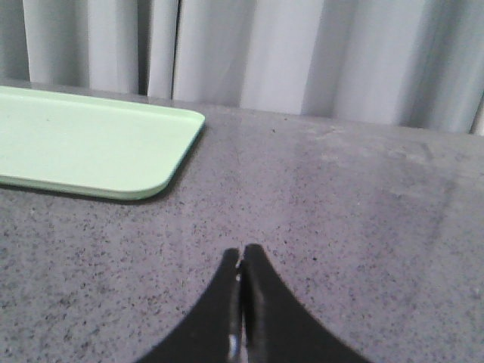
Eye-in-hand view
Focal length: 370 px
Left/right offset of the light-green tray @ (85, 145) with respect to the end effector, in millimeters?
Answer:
left: 179 mm
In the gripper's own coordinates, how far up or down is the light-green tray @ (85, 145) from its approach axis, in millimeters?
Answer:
down: 48 mm
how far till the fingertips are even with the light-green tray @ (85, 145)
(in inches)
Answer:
12.0 in
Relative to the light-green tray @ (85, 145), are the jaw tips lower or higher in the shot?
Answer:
lower
